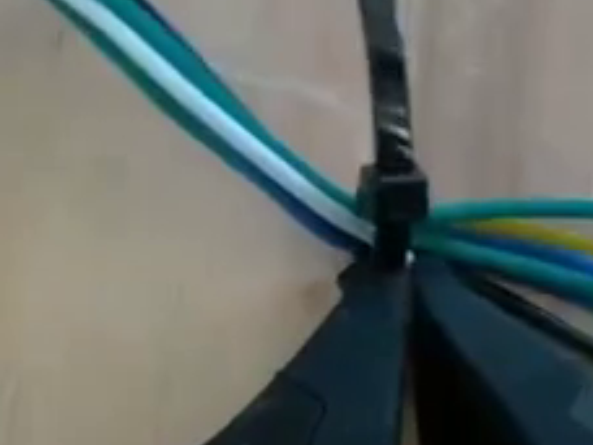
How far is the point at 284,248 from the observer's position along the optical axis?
0.364ft

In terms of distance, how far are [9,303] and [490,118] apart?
69 mm

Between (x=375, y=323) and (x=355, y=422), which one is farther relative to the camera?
(x=375, y=323)

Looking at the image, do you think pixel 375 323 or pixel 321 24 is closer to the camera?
pixel 375 323

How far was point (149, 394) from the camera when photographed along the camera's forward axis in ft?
0.358

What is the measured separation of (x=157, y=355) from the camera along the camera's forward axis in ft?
0.362

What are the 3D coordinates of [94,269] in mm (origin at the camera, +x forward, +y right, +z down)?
(115, -27, 6)

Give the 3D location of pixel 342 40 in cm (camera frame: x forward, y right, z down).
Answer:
(11.6, 0.6, -2.5)

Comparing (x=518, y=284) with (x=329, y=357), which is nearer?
(x=329, y=357)

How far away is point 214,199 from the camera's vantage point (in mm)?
114

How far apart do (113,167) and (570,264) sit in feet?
0.205

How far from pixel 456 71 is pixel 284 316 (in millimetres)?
39

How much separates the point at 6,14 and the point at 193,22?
3.0 cm

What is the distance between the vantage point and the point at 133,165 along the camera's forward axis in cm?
11.8

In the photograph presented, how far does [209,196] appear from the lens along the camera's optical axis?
115 mm

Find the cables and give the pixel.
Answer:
(170, 79)

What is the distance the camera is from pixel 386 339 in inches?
3.32

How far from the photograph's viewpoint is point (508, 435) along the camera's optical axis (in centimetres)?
6.9
